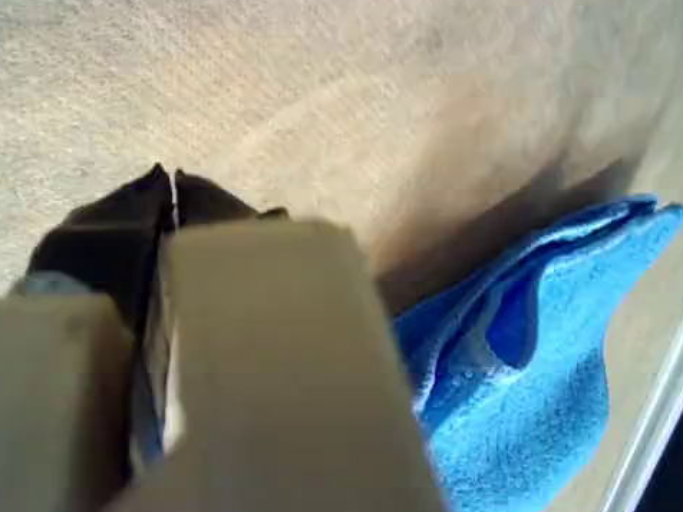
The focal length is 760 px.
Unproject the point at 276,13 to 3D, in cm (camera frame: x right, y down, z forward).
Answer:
(-1.0, -3.6, 11.0)

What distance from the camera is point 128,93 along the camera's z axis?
3.81 inches

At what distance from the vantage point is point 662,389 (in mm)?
590

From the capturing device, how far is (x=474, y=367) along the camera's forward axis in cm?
17.0

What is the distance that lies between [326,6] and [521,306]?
0.339ft

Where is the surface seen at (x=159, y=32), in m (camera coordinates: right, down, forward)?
(-0.024, -0.029, 0.096)

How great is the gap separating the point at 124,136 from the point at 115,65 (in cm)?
1.0

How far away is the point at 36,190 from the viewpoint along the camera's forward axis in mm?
92

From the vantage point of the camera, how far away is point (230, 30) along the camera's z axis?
4.14 inches

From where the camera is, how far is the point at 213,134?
0.366ft

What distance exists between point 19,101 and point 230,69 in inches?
1.29

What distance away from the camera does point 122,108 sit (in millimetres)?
97

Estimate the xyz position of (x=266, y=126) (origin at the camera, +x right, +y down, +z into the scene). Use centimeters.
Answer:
(-1.2, -2.1, 12.0)

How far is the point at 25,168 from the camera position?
0.089 metres

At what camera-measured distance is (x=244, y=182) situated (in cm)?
12.1
